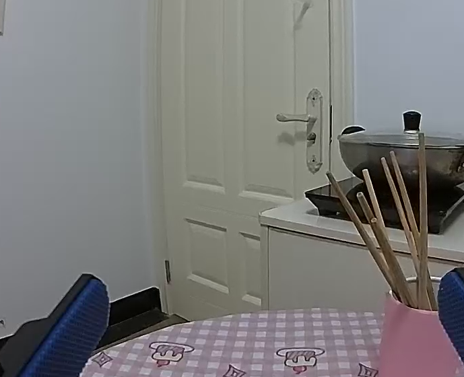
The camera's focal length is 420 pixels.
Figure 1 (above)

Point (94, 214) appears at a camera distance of 1.7 m.
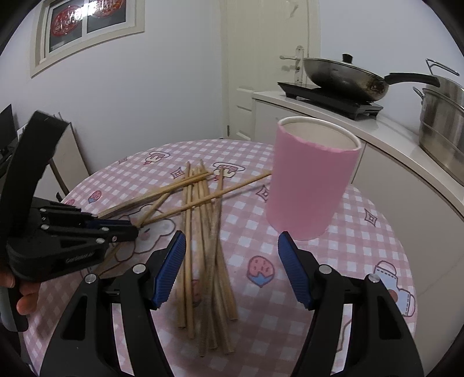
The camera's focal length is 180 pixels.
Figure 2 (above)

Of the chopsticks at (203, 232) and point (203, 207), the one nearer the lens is the chopsticks at (203, 232).
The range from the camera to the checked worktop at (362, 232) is 0.2 m.
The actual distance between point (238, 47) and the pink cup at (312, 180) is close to 1.5 m.
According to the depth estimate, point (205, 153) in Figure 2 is 0.3 m from the camera.
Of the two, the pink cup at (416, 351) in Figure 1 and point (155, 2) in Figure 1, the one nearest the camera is the pink cup at (416, 351) in Figure 1.
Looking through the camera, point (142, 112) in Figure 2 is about 1.3 m away.
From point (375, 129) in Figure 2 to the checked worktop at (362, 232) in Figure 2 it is 0.3 m.
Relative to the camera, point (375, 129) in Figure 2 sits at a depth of 0.3 m.
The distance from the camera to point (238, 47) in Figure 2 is 1.1 m.
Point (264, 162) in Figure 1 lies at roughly 1.4 m from the camera.
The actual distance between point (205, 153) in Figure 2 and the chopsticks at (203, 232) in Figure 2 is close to 0.2 m.
